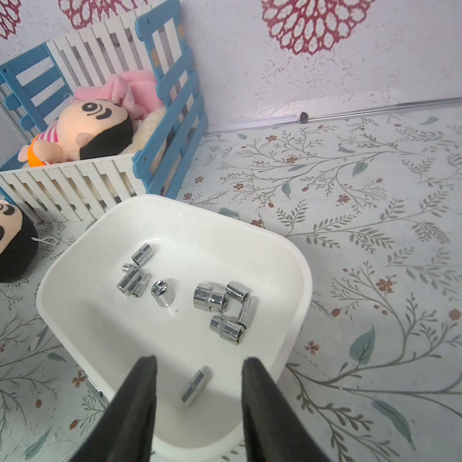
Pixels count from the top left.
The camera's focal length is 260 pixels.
Does `assert z(the toy crib at 91,180) <= z(the single screw at 194,386)` pass, with z the distance along the camera's optical axis?
no
Would turning the camera right reduce the error in centring the toy crib at 91,180?
no
Does the toy crib at 91,180 miss out on being the less distant of it and the single screw at 194,386 from the lens?
yes
Which side of the single screw at 194,386 is the inner side, facing the toy crib at 91,180, in the image, left or right?
left
